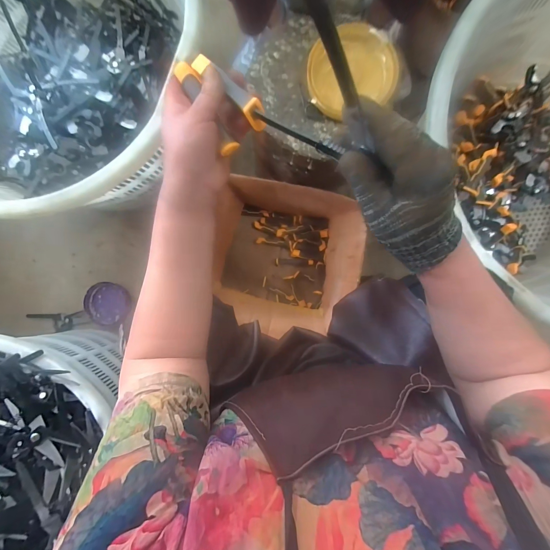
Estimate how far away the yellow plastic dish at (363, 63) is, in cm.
38.6
